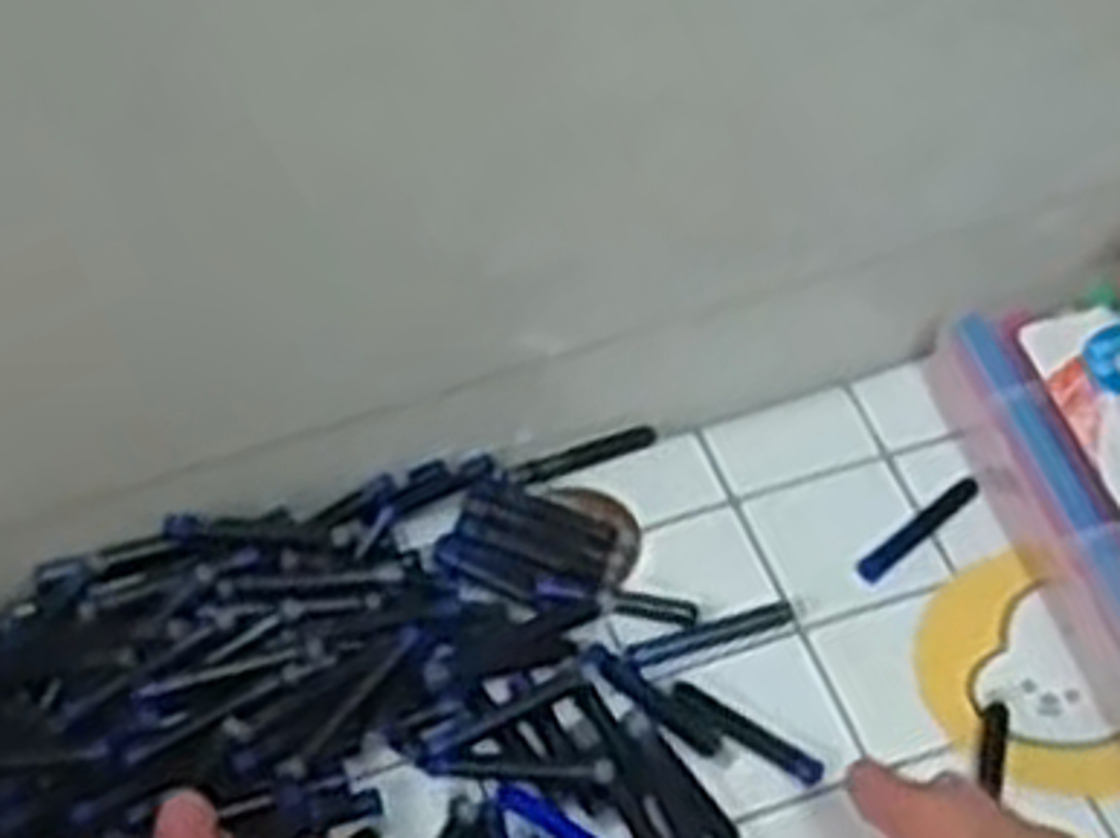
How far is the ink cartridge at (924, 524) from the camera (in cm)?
59.1
